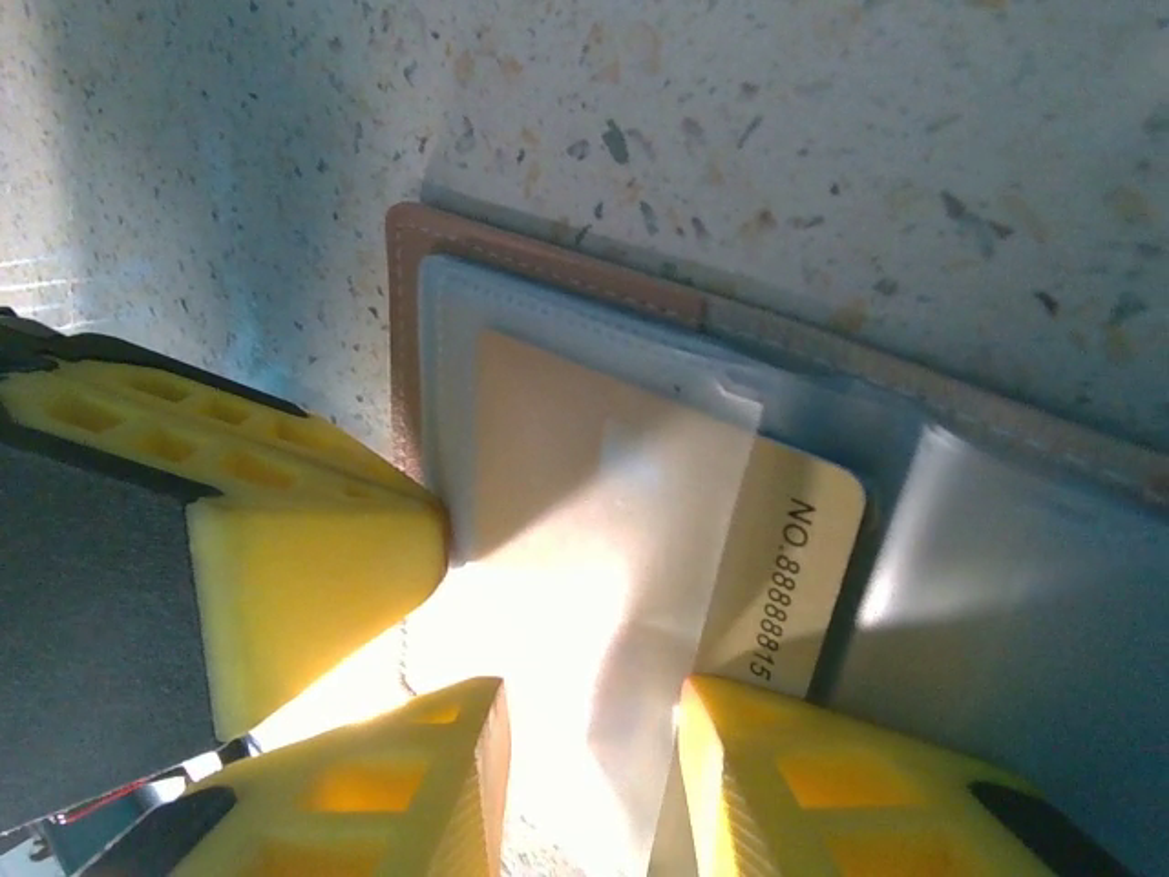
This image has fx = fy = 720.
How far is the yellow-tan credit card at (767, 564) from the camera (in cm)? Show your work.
Physical size ≈ 1.3 cm
Opposite edges: (725, 552), (838, 586)
Size in the image = √((838 - 725)² + (586 - 552)²) = 118 px
Depth = focal length · physical size / size in the image = 720 · 1.3 / 118 = 7.9 cm
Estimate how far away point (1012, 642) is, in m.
0.065
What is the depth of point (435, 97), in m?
0.101
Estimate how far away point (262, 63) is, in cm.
12.8
